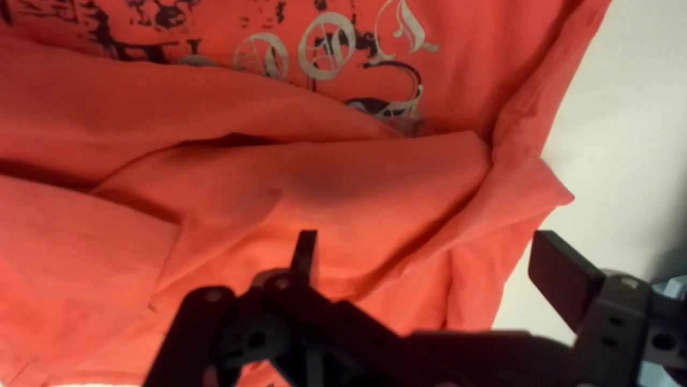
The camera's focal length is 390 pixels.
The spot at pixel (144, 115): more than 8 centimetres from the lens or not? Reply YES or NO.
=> YES
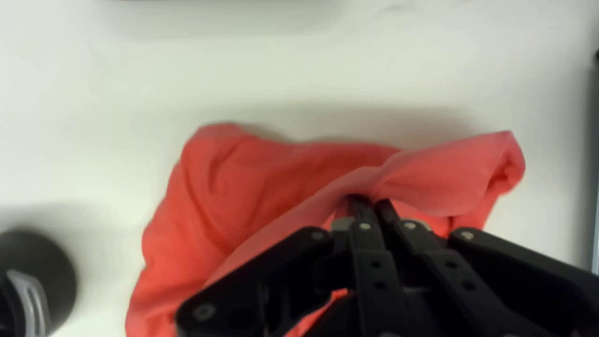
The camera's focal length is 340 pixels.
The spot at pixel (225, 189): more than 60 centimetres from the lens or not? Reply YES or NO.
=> NO
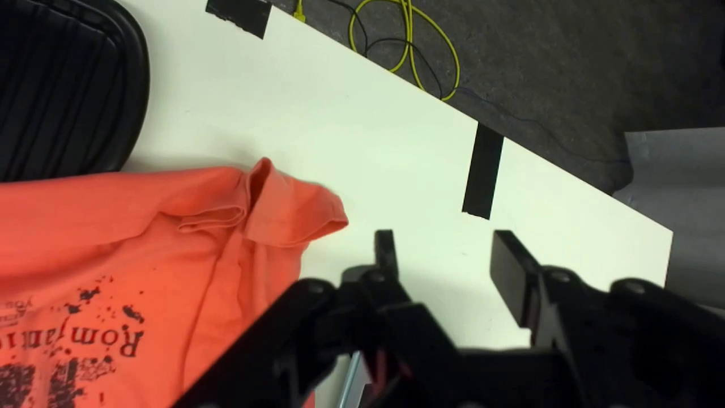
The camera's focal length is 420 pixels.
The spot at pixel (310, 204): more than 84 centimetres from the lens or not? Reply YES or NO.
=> NO
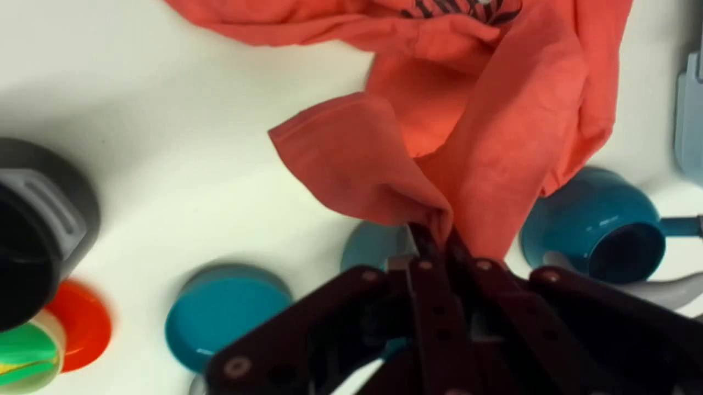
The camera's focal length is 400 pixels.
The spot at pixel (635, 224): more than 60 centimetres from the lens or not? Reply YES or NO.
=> NO
